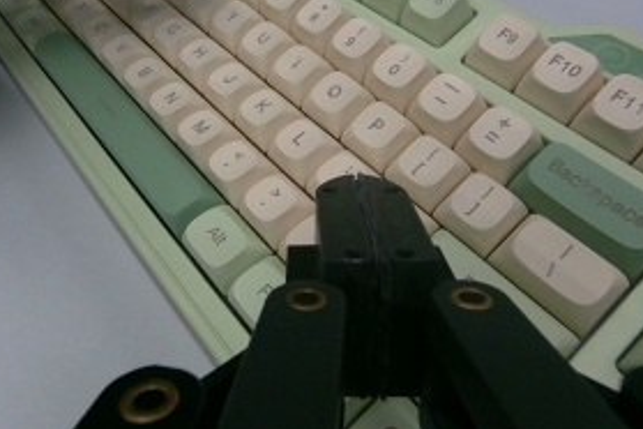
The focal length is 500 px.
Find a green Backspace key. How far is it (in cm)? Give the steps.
Pixel: (595, 211)
Edge pixels: (574, 236), (616, 176)
Size in the image = sqrt((616 - 574)^2 + (236 - 176)^2) = 73 px
Actual size ≈ 1.8 cm
Distance from the camera = focal length * actual size / size in the image = 500 * 1.8 / 73 = 12.3 cm
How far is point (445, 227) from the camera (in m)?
0.133
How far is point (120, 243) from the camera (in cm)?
17.9
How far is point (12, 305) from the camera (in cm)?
17.3
